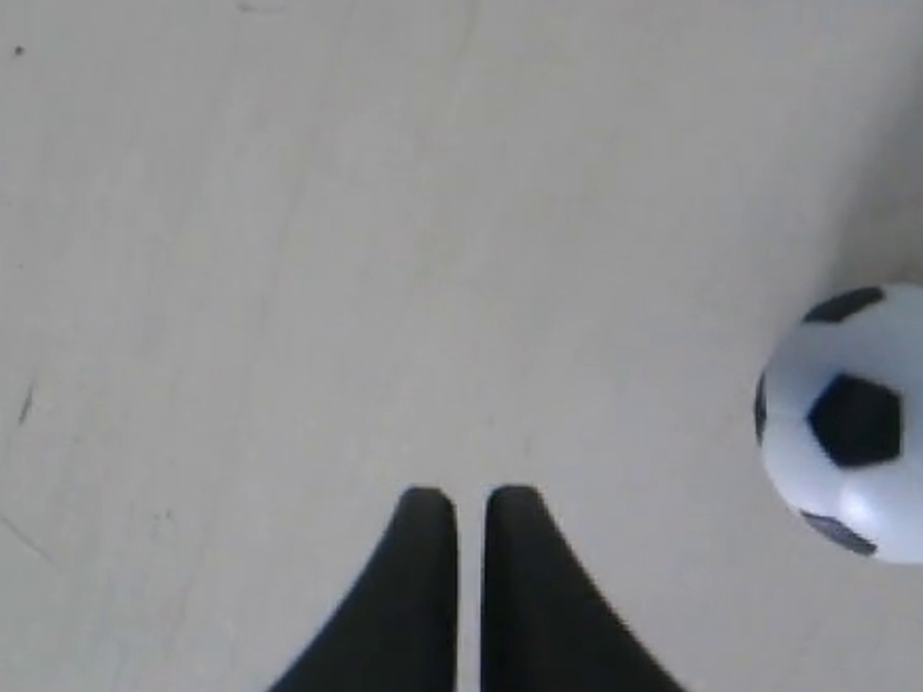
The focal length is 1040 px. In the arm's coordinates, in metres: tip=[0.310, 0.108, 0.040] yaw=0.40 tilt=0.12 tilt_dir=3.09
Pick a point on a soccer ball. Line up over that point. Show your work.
Soccer ball: at (900, 420)
Where the gripper would land: (502, 402)
Gap right in the image ~ 0.048 m
Gap up in the image ~ 0.016 m
Image right, in the arm's axes = (cos(yaw), sin(yaw)) = (cos(0.40), sin(0.40)) = (0.921, 0.389)
Image up, in the arm's axes = (-sin(yaw), cos(yaw)) = (-0.389, 0.921)
Move = gap right * image right + gap up * image up = 0.048 * (0.921, 0.389) + 0.016 * (-0.389, 0.921) = (0.038, 0.033) m
New position = tip + move = (0.310, 0.108) + (0.038, 0.033) = (0.348, 0.141) m
Distance to move = sqrt(0.038**2 + 0.033**2) = 0.050 m
Already lined up (within 0.02 m)? 0.050 >= 0.02, so no
